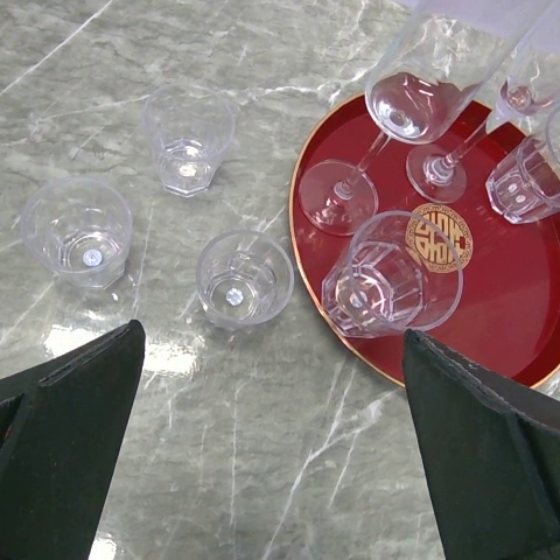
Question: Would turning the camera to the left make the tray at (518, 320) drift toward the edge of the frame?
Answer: Yes.

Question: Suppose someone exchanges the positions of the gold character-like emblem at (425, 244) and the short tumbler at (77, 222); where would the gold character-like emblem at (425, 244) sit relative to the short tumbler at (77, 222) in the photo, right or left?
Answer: Left.

